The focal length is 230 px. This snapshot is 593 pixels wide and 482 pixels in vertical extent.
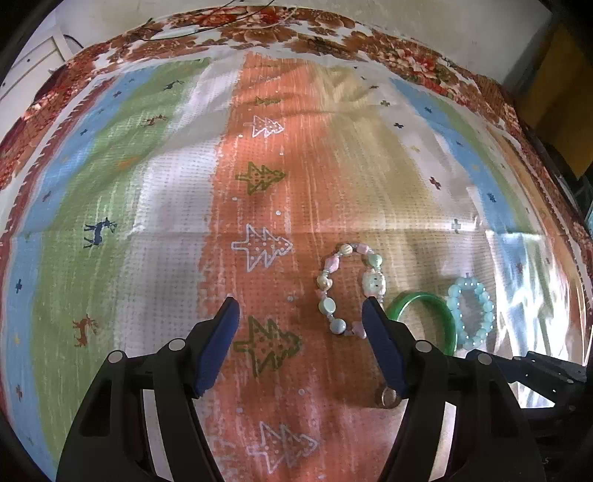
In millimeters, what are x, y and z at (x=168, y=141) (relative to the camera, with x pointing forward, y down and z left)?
(191, -109, 138)

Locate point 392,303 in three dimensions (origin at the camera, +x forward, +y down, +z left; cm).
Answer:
(15.5, 4.3, -6.8)

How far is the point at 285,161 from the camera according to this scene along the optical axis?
20.1cm

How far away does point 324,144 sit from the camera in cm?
22.2

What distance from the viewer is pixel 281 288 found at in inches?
5.86

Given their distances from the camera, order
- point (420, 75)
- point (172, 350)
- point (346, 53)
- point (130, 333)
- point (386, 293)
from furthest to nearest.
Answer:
1. point (420, 75)
2. point (346, 53)
3. point (386, 293)
4. point (130, 333)
5. point (172, 350)

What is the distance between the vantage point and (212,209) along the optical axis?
165 millimetres

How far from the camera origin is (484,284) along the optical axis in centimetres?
17.7

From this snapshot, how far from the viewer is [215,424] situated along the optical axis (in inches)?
3.84

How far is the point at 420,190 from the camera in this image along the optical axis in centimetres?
21.3

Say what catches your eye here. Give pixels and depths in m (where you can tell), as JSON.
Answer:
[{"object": "small metal ring", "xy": [386, 397]}, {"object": "green bangle", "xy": [443, 319]}, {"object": "light blue bead bracelet", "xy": [473, 313]}, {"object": "pastel mixed-bead bracelet", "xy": [350, 291]}, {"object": "striped cloth", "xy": [148, 222], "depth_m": 0.149}]

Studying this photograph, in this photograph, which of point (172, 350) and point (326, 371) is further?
point (326, 371)

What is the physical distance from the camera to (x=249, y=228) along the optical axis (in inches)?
6.48

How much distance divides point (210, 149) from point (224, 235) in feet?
0.314

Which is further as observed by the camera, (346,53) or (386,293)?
(346,53)

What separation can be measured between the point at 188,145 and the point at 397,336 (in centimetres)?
23.0

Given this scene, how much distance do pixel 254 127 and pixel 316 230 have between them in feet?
0.445

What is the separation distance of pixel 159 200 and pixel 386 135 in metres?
0.267
